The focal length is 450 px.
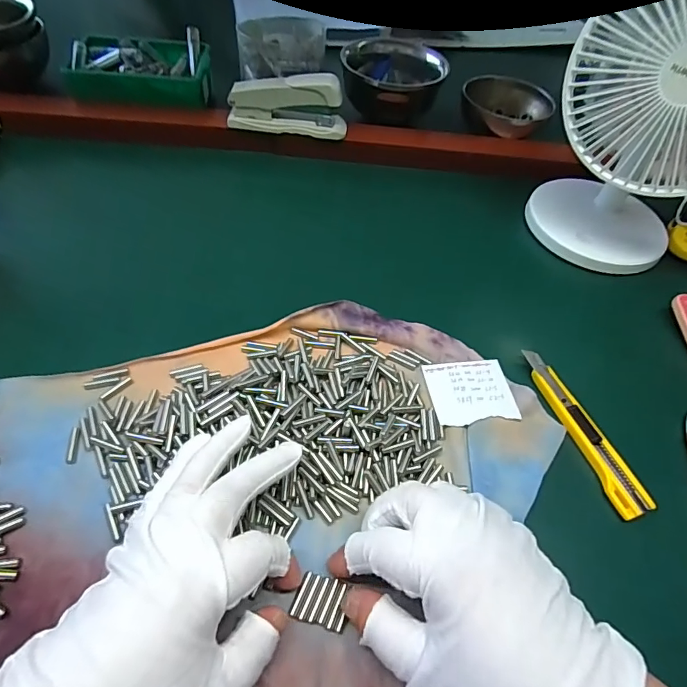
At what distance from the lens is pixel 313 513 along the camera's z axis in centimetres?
26.8

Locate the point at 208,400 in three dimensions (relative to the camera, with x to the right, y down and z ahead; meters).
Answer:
(-0.087, 0.037, 0.289)

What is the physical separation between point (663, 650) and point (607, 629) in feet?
0.335

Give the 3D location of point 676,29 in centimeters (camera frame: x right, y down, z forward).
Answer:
(25.1, -23.7, 33.9)

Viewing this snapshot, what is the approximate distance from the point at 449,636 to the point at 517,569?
0.040 m

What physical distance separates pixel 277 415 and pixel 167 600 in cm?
12.4

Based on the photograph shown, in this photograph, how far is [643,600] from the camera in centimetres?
27.1

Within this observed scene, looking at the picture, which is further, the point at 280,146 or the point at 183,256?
the point at 183,256

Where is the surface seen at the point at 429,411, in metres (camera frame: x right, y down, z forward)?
(0.060, 0.048, 0.313)

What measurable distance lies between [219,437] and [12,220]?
0.460 m

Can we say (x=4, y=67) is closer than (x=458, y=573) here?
No

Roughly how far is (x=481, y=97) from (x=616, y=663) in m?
0.577

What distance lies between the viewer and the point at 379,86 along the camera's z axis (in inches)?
20.02

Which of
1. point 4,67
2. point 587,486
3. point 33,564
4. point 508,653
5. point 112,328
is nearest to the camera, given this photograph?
point 508,653

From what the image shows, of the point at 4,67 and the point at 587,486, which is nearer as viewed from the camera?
the point at 587,486

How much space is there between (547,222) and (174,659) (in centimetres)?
45.1

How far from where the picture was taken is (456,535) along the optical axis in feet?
0.664

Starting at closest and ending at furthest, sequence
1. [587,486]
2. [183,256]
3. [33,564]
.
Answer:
[33,564], [587,486], [183,256]

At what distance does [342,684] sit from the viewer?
0.221 metres

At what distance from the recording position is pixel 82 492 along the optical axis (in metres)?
0.264

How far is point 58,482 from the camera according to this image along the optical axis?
268 mm

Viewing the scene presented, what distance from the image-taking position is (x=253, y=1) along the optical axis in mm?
724

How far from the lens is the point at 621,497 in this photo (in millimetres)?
285
